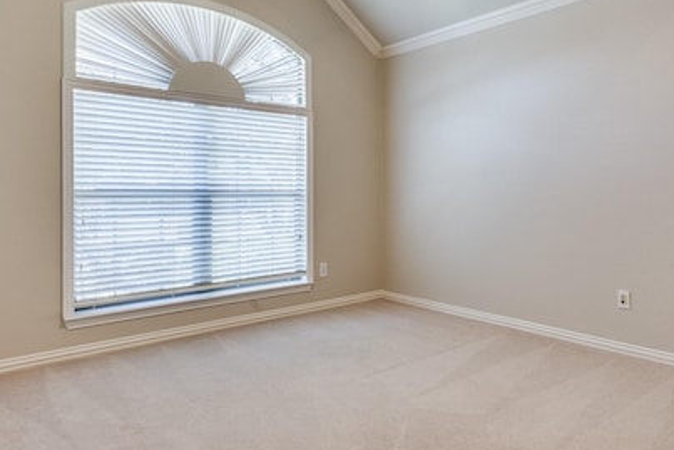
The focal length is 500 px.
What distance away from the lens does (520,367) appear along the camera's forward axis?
9.65ft

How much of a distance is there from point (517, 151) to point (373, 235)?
165cm

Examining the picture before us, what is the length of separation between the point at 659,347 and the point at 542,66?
6.59 ft

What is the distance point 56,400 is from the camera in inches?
105

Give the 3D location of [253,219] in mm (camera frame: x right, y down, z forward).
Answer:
(-656, -50, 4084)

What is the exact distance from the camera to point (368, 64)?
4.66 metres

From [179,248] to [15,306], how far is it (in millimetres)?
1014

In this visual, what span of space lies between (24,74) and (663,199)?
12.8ft

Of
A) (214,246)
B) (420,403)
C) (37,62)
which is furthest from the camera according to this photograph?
(214,246)

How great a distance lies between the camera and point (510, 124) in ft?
12.0

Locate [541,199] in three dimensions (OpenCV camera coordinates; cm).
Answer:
(149, -19, 352)

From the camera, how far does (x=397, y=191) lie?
15.3ft

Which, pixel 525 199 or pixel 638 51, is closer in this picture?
pixel 638 51

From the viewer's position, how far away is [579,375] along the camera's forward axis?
2785 millimetres

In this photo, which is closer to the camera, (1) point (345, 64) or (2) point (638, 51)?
(2) point (638, 51)

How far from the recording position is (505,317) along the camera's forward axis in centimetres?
379

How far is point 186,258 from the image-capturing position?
377 centimetres

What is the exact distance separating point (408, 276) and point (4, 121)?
3.23 m

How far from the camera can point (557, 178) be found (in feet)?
11.2

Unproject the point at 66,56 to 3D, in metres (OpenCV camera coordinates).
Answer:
(-1.66, -1.05, 3.15)

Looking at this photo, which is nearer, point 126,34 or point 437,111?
point 126,34

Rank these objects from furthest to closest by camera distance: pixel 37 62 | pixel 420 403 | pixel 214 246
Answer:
pixel 214 246 → pixel 37 62 → pixel 420 403

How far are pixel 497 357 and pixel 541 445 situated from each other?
1088 millimetres
